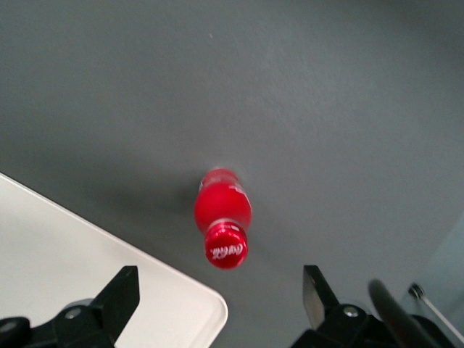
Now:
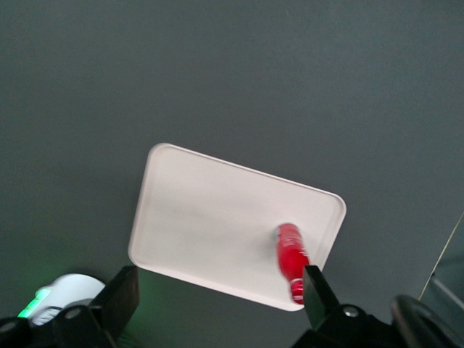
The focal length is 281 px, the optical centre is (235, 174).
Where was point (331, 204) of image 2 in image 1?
[213, 306]
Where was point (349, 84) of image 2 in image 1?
[271, 155]
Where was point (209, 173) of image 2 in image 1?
[45, 226]
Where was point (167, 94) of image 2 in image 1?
[2, 92]
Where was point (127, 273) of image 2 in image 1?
on the gripper
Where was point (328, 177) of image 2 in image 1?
[216, 270]
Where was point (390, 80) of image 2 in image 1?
[323, 166]
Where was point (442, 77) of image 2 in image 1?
[383, 179]
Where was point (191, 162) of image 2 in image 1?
[19, 202]
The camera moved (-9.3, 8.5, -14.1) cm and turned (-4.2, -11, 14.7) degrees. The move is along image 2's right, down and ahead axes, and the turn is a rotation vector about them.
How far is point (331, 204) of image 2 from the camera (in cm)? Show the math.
Match in image 1: (213, 306)
Lens distortion: small
With the camera's turn undone = (213, 306) rotated by (4.2, 11, -14.7) degrees = (298, 278)
Parallax in y = 278 − 204 = 74 px
Pixels from centre = 278 − 174 = 104 px
Depth = (focal length × move down − pixels from centre × move ahead) / parallax = (281 × 8.5 − 104 × (-14.1)) / 74 = (2388.5 − (-1466.4)) / 74 = 3854.9 / 74 = 52.1 cm
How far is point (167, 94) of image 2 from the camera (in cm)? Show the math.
Match in image 1: (2, 92)
Lens distortion: small
With the camera's turn undone = (2, 92) rotated by (4.2, 11, -14.7) degrees = (65, 131)
Parallax in x = 65 − 167 = -102 px
Pixels from centre = 65 − 235 = -170 px
Depth = (focal length × move right − pixels from centre × move ahead) / parallax = (281 × (-9.3) − (-170) × (-14.1)) / (-102) = (-2613.3 − 2397) / (-102) = -5010.3 / (-102) = 49.1 cm
